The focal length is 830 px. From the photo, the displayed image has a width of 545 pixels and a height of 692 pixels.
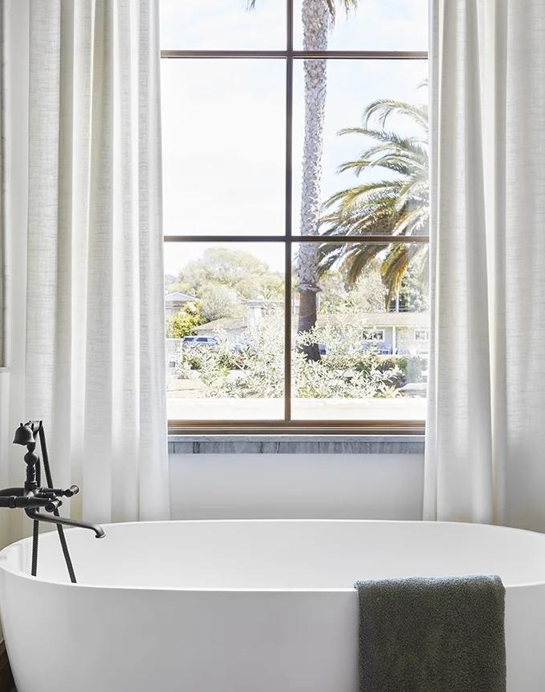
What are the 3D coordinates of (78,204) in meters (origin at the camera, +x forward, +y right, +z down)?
(2.75, -0.64, -0.47)

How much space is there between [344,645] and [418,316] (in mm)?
1446

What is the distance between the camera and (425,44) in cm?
303

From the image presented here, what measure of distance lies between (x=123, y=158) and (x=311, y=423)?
1125mm

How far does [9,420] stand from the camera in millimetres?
2815

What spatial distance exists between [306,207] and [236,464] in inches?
38.2

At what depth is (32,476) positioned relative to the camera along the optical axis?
231 centimetres

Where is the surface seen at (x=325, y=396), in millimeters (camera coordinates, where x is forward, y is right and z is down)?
(3027, 193, 186)

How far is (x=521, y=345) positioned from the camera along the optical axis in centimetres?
271

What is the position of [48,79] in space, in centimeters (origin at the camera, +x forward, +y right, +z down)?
(273, -73, -87)

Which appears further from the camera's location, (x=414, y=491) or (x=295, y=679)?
(x=414, y=491)

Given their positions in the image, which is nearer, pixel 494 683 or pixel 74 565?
pixel 494 683

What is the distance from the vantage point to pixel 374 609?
188cm

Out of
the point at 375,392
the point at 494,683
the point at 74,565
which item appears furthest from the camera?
the point at 375,392

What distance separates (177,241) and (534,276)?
127 cm

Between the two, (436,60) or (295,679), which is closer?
(295,679)

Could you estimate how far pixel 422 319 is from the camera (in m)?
3.04

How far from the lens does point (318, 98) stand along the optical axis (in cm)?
306

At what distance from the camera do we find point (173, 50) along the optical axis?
10.0ft

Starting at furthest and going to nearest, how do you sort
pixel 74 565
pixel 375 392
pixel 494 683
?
1. pixel 375 392
2. pixel 74 565
3. pixel 494 683

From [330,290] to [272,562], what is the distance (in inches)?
39.2

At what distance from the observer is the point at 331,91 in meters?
3.06

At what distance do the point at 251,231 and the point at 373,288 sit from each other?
0.49 meters
